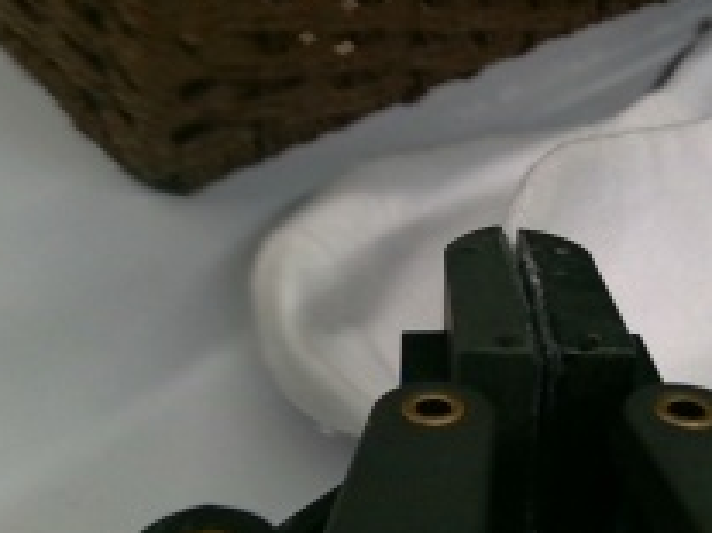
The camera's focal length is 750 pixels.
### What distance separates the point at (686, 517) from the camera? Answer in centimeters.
Looks like 6 cm.

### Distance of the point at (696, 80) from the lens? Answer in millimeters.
The camera is 259 mm from the point at (696, 80).

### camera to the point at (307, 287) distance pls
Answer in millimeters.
It's about 152 mm away.

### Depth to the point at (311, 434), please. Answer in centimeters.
I'd say 15 cm.

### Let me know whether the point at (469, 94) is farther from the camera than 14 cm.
yes

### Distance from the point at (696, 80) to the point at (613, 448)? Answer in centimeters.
About 23 cm, straight-line.

